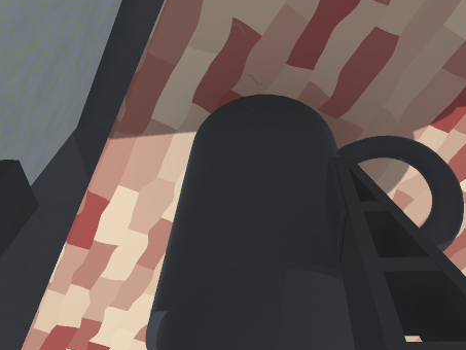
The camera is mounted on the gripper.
Q: How far in front of the end effector tip, along its axis, is the spot at pixel (311,302)? I need it in mm.
A: 21
Q: How far in front of the end effector tip, along its axis, is the spot at pixel (400,65)? I need it in mm.
A: 86
Q: Where's the spot at pixel (400,65) relative to the claw, left or right?
A: right
Q: Relative to the claw's center line in the wrist camera, how far up or down is the mug at (269,225)? I need it in mm. Count down as positive.
A: 14
